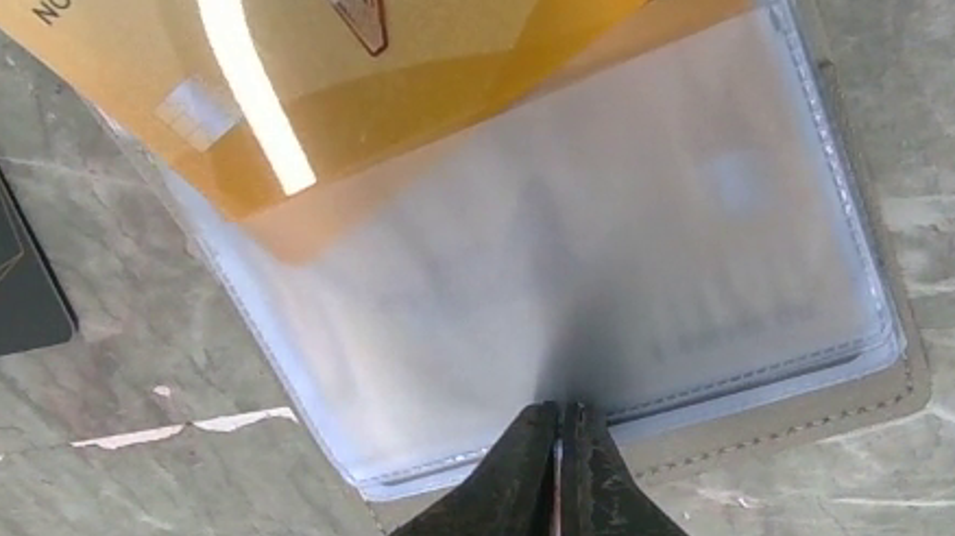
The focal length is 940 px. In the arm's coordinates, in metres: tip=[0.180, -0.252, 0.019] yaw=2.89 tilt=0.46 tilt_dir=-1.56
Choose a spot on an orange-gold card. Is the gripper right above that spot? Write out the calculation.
Orange-gold card: at (306, 3)
Going straight down, the gripper lands at: (575, 386)
Offset right in the image ≈ -0.030 m
Offset up in the image ≈ 0.065 m
Image right, in the arm's axes = (cos(yaw), sin(yaw)) = (cos(2.89), sin(2.89)) = (-0.969, 0.249)
Image up, in the arm's axes = (-sin(yaw), cos(yaw)) = (-0.249, -0.969)
Move = offset right * image right + offset up * image up = -0.030 * (-0.969, 0.249) + 0.065 * (-0.249, -0.969) = (0.013, -0.070) m
Goal = tip + move = (0.180, -0.252) + (0.013, -0.070) = (0.193, -0.322) m
Length of the move = sqrt(0.013^2 + (-0.070)^2) = 0.071 m
Lined up (within 0.02 m)? 0.071 >= 0.02, so no
